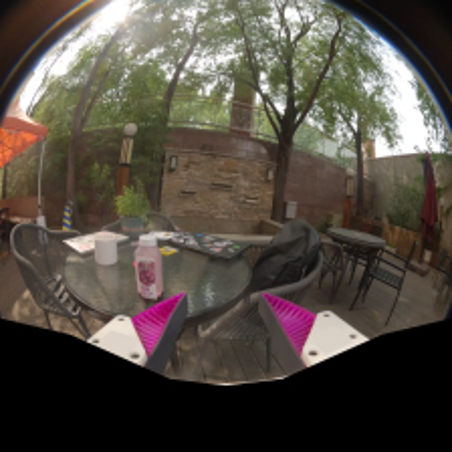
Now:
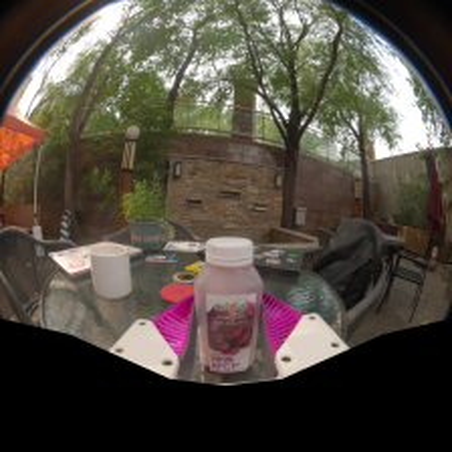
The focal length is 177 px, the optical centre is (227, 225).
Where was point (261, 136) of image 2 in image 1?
[255, 131]
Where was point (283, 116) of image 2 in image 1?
[278, 112]
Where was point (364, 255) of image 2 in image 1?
[297, 252]
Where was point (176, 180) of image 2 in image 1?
[171, 173]
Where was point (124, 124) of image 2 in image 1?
[123, 117]
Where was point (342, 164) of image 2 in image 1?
[337, 161]
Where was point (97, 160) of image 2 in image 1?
[98, 153]
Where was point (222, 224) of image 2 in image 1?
[214, 215]
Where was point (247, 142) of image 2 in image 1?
[241, 136]
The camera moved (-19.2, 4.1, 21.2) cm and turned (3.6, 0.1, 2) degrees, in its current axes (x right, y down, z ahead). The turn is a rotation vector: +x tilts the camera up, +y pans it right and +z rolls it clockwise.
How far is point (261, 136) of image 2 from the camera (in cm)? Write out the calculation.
Match in image 1: (255, 131)
Lens distortion: too large to triangulate
Depth ≈ 355.2 cm
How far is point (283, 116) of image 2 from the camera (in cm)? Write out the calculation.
Match in image 1: (278, 112)
Lens distortion: too large to triangulate
Depth ≈ 336.9 cm
